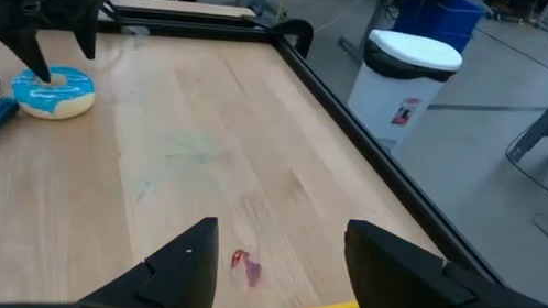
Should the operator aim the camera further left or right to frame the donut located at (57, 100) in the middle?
left
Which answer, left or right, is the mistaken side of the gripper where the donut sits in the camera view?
right
